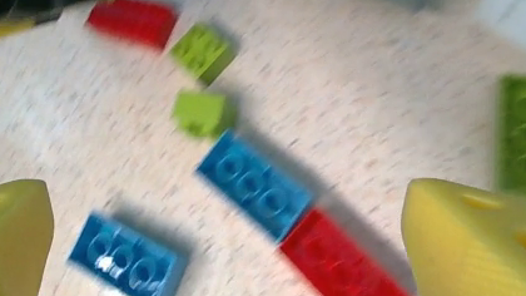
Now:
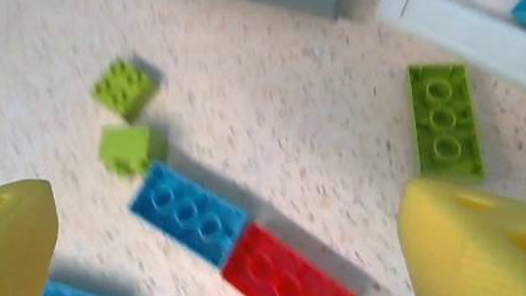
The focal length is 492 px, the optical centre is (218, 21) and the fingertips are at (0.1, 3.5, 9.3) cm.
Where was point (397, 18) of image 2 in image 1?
[497, 21]
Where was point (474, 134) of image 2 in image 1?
out of view
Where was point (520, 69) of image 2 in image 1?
out of view
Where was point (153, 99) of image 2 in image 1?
[230, 66]
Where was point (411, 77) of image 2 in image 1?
[503, 85]
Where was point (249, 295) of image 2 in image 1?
[304, 273]
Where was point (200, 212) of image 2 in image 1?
[263, 185]
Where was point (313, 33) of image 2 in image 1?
[400, 22]
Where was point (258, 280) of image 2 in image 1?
[314, 261]
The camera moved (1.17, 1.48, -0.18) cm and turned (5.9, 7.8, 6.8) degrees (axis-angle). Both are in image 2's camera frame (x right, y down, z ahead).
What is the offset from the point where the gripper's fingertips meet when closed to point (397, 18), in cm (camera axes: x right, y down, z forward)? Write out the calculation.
Same point in image 1: (497, 21)
Lens distortion: small
Corrected for the turn = (497, 21) rotated by (-5.9, -7.8, -6.8) degrees = (416, 43)
Parallax in y = 43 − 18 = 25 px
Pixels from centre = 43 − 21 = 22 px
Depth = (focal length × move down − pixels from centre × move ahead) ÷ parallax = (492 × 1.48 − 22 × (-0.18)) ÷ 25 = (728.16 − (-3.96)) ÷ 25 = 732.12 ÷ 25 = 29.3 cm
Right of the camera = (x − centre x) × depth ÷ focal length = (397 − 218) × 29.3 ÷ 492 = 10.7 cm
Down from the camera = (y − centre y) × depth ÷ focal length = (18 − 21) × 29.3 ÷ 492 = -0.2 cm
From the fingertips = (right, down, depth) − fingertips = (10.7, -0.2, 29.3) − (0.1, 3.5, 9.3) = (10.6, -3.7, 20.0) cm
Between the fingers? no
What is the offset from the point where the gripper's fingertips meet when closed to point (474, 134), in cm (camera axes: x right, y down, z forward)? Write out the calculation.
Same point in image 1: out of view, so can't triangulate
Estimated depth ≈ 25.3 cm
Right of the camera ≈ 13.3 cm
Down from the camera ≈ 5.9 cm
From the fingertips = (right, down, depth) − fingertips = (13.3, 5.9, 25.3) − (0.1, 3.5, 9.3) = (13.2, 2.4, 16.0) cm
Between the fingers? no
